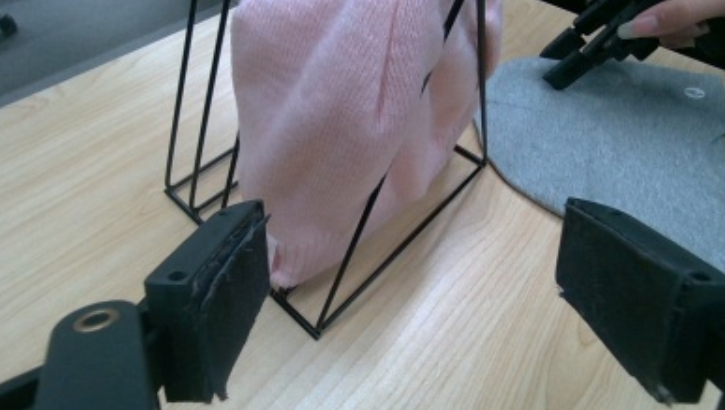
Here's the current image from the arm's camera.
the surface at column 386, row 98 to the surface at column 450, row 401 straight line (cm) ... 17.4
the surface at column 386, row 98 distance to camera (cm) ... 13.7
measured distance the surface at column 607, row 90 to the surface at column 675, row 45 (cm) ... 6.2
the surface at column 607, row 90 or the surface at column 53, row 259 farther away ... surface at column 607, row 90
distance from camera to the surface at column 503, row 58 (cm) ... 42.7
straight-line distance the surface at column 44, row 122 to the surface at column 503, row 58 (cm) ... 43.4
